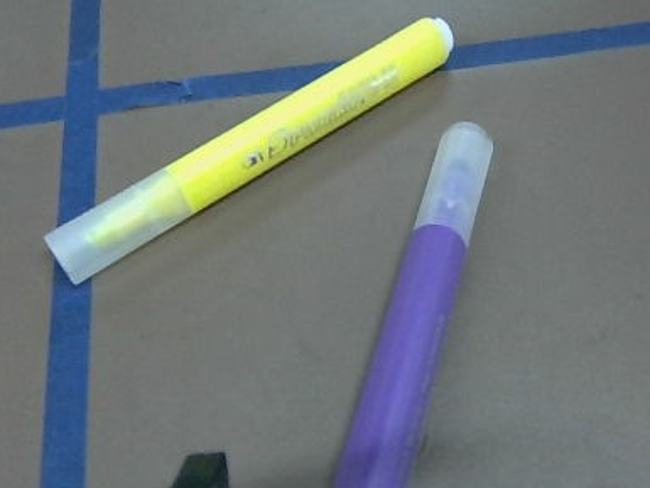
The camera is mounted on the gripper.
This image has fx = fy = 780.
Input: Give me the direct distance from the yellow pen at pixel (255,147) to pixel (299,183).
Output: Somewhere around 1.7 centimeters.
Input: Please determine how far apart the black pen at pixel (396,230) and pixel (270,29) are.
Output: I don't see the black pen anywhere in the frame.
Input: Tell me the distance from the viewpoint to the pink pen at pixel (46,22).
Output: I can't find the pink pen in this picture.
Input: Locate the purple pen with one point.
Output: (399,409)
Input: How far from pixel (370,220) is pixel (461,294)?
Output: Looks like 3.3 centimeters.
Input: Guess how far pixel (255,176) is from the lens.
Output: The depth is 22.1 centimeters.
